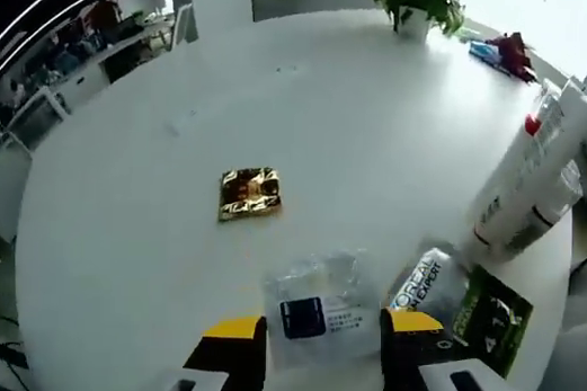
Query: the gold foil packet, width
Result: 2.4 inches.
Query: distance from camera to the gold foil packet?
Result: 9.5 inches.
